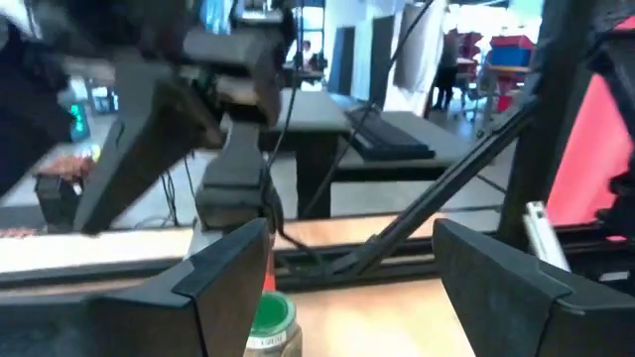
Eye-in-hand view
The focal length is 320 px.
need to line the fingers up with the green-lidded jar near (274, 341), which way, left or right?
left
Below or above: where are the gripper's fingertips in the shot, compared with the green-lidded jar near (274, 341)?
above
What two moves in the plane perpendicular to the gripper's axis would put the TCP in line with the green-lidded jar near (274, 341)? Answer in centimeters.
4.1 left, then 11.6 down
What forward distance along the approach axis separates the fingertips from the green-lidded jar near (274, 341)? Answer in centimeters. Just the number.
6.6
